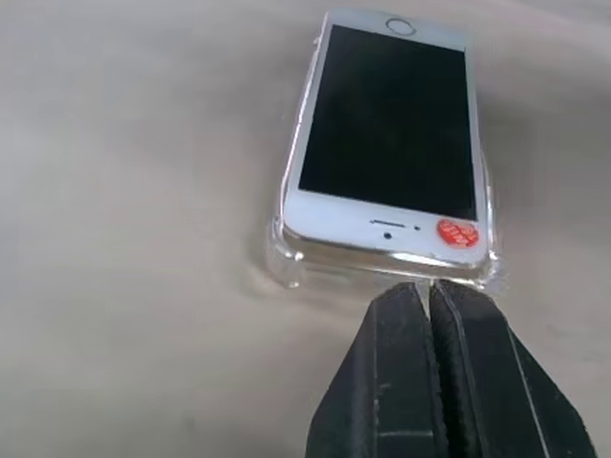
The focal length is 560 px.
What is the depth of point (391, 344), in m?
0.072
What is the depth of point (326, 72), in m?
0.176
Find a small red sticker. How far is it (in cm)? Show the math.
Pixel: (457, 233)
Opposite edges: (437, 231), (478, 238)
Apparent size = sqrt((478 - 437)**2 + (238 - 231)**2) = 42 px
Real size ~ 1.1 cm
Depth = focal length * real size / apparent size = 560 * 1.1 / 42 = 14.7 cm
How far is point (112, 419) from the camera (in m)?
0.098
